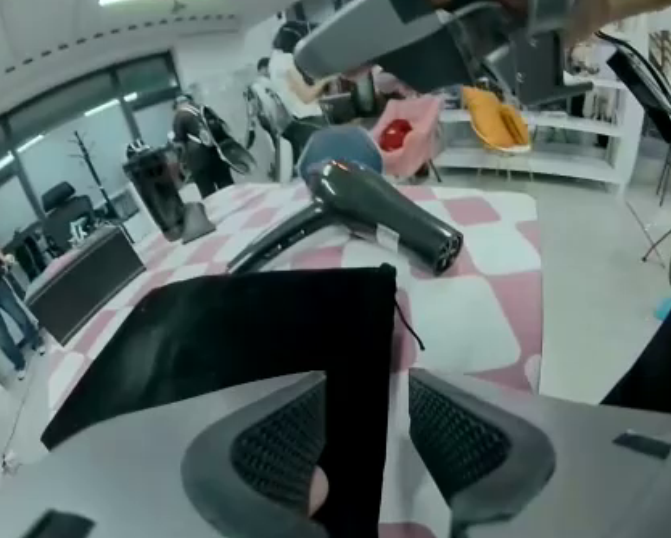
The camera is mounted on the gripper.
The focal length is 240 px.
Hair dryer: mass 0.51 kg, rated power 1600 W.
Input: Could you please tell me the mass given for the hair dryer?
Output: The hair dryer's mass is given as 0.51 kg.
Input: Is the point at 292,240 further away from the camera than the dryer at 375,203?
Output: yes
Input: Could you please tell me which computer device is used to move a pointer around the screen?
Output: A mouse
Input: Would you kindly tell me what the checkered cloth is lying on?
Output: On a table
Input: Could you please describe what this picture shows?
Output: A gripper's wide-angle view shows a hair dryer and a black drawstring bag on a pink and white checkered tablecloth, in a bright room with chairs, shelves and people in the background.
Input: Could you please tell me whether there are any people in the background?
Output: Yes, there are people in the background.
